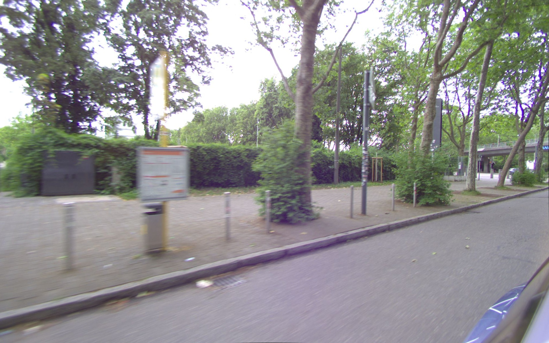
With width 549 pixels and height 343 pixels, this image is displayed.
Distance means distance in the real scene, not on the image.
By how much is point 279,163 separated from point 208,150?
7280mm

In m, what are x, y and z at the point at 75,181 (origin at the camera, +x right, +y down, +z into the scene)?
(-7.41, 0.50, 10.74)

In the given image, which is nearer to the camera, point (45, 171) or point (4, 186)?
point (45, 171)

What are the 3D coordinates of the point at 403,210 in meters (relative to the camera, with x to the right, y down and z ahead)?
(4.53, 1.38, 9.68)

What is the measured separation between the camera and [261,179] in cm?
766

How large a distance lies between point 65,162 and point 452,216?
547 inches

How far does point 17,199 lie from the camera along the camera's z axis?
9423mm

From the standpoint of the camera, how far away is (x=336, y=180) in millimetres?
19663

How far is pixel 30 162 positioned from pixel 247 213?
8.15 meters

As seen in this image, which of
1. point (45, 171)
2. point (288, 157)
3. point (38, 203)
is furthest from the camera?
point (45, 171)

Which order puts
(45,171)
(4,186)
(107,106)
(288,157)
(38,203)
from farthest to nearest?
(107,106) → (4,186) → (45,171) → (38,203) → (288,157)

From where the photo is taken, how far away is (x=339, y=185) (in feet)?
61.0

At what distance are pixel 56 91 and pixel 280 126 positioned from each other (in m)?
21.2

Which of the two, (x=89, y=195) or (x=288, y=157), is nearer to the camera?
(x=288, y=157)

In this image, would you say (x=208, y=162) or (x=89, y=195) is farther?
(x=208, y=162)

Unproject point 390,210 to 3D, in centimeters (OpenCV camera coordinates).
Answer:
(406, 137, 964)

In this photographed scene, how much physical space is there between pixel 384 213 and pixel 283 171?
3790mm

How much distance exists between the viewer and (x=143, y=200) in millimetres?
4674

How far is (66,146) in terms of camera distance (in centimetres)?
1084

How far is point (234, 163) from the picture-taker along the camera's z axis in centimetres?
1514

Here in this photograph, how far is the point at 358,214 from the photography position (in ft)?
28.5

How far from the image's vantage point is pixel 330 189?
52.9ft

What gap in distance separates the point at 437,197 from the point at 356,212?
4.36m
